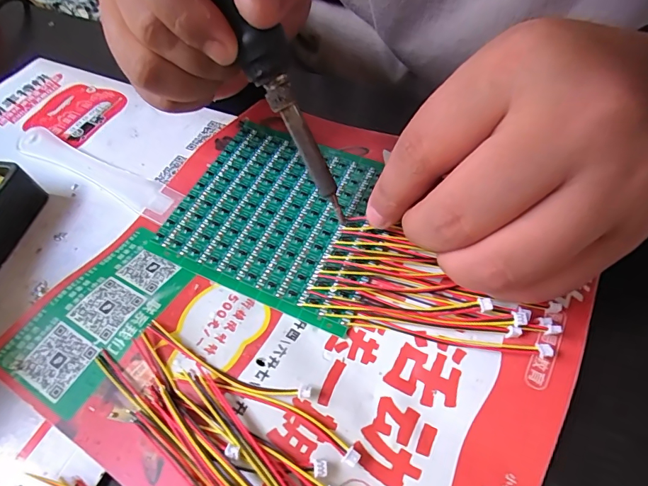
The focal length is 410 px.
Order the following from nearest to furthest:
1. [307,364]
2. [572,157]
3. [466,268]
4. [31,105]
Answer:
1. [572,157]
2. [466,268]
3. [307,364]
4. [31,105]

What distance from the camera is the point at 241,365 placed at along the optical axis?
157 millimetres

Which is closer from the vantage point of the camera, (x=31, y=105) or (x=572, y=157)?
(x=572, y=157)

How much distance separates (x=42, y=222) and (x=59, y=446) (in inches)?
4.65

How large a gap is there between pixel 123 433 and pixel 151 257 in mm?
77

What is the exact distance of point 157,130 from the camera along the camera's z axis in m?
0.248

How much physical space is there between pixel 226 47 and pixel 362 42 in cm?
17.4

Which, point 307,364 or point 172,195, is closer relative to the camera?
point 307,364

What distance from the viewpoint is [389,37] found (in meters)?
0.261

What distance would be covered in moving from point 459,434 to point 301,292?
7.9 centimetres

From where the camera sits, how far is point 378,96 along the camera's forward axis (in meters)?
0.312

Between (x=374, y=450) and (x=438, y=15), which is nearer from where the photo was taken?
(x=374, y=450)

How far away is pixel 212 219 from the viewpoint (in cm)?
19.7

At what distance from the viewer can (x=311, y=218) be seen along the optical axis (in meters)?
0.196

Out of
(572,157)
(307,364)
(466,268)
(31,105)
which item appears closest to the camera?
(572,157)

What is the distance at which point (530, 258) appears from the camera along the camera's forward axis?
12.5 cm

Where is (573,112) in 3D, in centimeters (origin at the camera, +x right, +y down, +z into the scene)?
(6.8, -3.6, 11.6)

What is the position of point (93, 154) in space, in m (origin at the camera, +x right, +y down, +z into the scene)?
(-0.135, -0.051, 0.235)

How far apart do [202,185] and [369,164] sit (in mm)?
86

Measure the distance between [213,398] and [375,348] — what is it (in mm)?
63

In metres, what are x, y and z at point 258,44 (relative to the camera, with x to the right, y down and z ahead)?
(-0.025, -0.075, 0.154)

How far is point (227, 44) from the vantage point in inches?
5.89

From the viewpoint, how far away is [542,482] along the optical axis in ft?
0.444
